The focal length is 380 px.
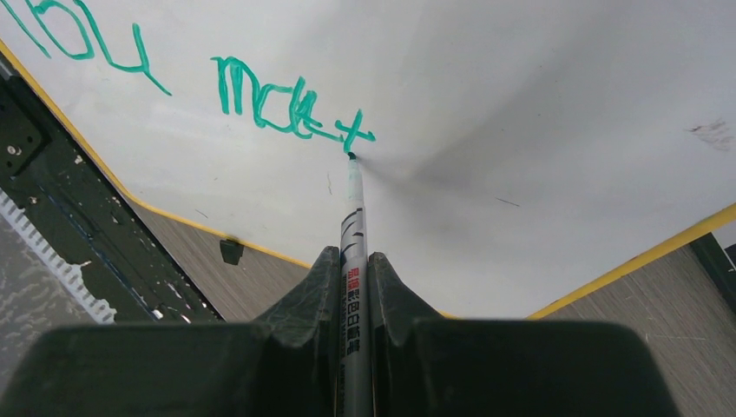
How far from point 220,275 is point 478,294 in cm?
25.8

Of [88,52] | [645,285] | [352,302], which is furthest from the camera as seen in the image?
[645,285]

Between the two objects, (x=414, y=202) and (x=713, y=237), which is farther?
(x=713, y=237)

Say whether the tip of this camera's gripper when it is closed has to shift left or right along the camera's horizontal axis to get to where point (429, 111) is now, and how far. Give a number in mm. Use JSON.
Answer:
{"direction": "right", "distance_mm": 29}

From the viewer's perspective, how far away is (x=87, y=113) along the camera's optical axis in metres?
0.231

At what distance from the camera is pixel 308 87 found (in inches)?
6.18

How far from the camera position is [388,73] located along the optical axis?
138mm

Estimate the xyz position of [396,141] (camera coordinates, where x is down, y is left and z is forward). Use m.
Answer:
(-0.031, -0.014, 0.163)

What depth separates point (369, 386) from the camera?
90 millimetres

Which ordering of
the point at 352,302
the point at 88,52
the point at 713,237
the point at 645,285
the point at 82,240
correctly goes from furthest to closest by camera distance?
1. the point at 82,240
2. the point at 645,285
3. the point at 713,237
4. the point at 88,52
5. the point at 352,302

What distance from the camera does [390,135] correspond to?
162 millimetres

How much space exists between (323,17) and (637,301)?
0.340 meters

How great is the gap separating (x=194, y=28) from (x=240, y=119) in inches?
1.82

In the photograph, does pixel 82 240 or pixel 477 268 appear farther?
pixel 82 240

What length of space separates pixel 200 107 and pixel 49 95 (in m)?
0.115

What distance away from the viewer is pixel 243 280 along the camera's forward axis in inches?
14.84

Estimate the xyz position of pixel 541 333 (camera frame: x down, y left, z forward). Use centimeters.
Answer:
(1.1, -1.6, 3.4)

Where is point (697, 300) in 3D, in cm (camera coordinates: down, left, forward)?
(7.1, -27.6, 30.6)

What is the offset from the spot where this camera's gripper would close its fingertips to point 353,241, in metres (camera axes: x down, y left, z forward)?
(-0.008, 0.000, -0.011)

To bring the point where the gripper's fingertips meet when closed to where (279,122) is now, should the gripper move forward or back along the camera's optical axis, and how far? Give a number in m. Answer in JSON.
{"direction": "forward", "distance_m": 0.032}

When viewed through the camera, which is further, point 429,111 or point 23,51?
point 23,51

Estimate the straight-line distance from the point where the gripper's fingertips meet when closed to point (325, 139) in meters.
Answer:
0.063

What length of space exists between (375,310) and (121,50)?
0.180 m

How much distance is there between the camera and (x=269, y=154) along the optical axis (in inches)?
8.01

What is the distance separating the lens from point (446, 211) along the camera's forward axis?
0.620 feet

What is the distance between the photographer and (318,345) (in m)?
0.067

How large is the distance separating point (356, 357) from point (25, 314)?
1.710 feet
